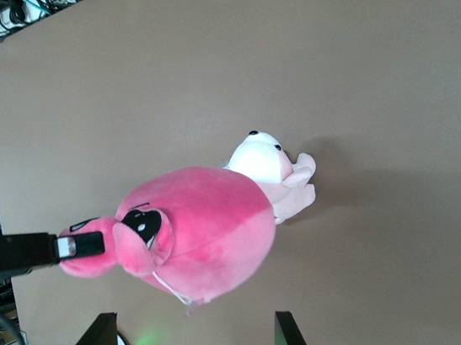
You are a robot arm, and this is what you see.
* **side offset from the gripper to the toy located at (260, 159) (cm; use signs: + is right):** 7.7
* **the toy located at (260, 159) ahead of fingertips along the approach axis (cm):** 31.8
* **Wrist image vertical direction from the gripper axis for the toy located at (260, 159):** up
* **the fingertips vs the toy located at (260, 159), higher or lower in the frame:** lower
